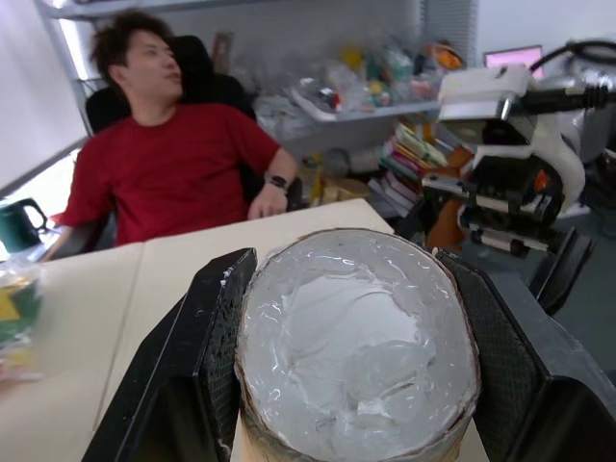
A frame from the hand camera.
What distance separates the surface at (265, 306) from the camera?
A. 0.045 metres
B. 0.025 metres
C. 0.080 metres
C
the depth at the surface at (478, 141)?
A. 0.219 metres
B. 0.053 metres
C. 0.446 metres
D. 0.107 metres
A
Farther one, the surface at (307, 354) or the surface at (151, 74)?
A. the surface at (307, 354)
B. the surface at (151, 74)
B
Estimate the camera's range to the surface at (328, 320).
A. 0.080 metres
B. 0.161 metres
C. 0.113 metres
A
